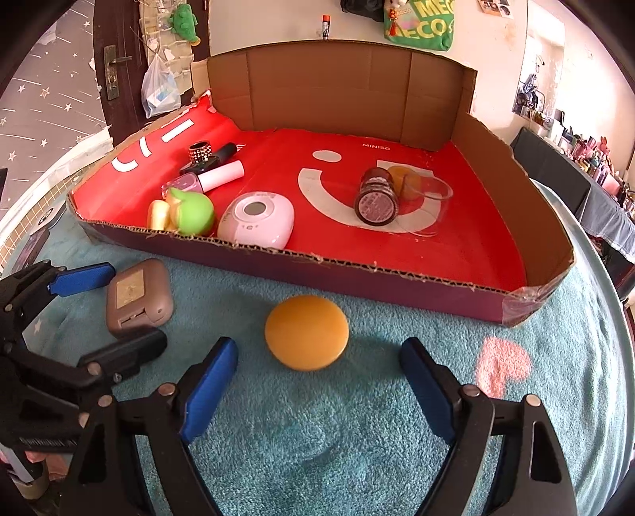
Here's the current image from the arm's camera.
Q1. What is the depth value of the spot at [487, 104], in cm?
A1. 81.8 centimetres

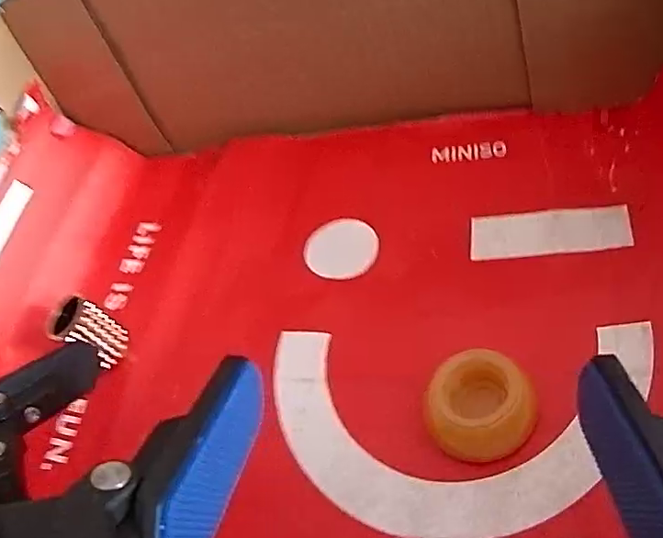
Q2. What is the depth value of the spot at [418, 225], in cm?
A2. 23.9 centimetres

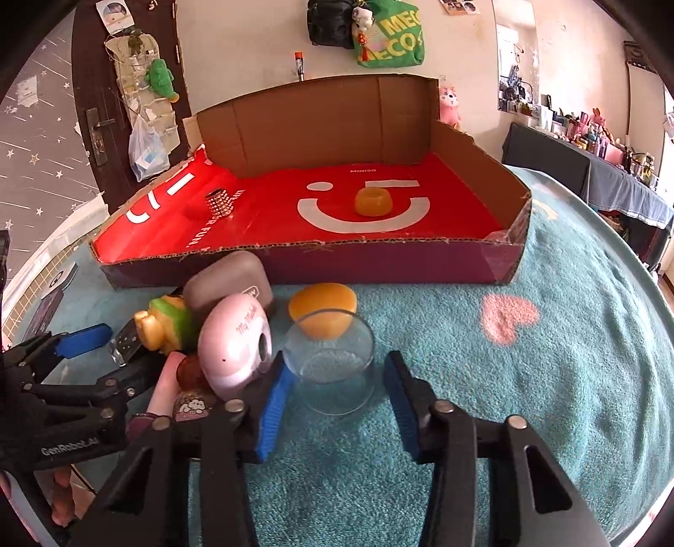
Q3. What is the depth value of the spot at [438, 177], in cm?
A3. 26.5 centimetres

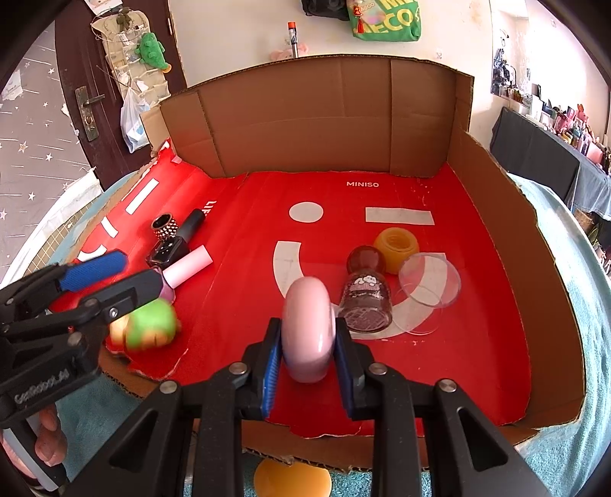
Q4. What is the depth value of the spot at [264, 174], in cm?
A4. 27.0 centimetres

